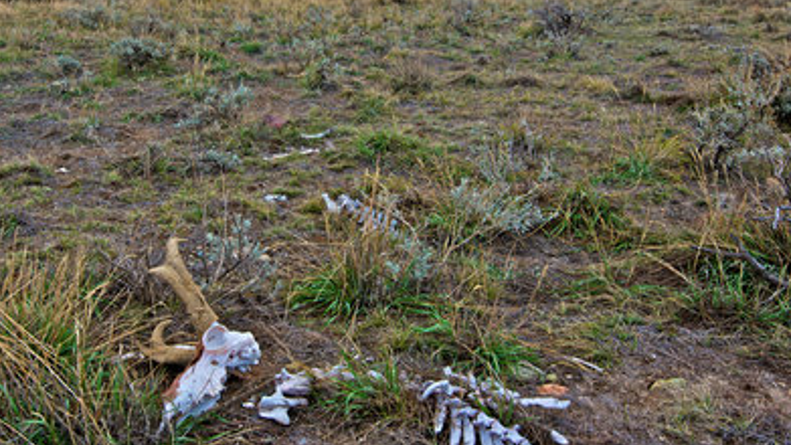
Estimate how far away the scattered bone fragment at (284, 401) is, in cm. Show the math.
Edges: (304, 372), (269, 420)
Real size ≈ 21.7 cm
Apparent size = √((304 - 269)² + (420 - 372)²) = 59 px
Focal length ≈ 650 px
Depth = focal length × real size / apparent size = 650 × 21.7 / 59 = 239.1 cm
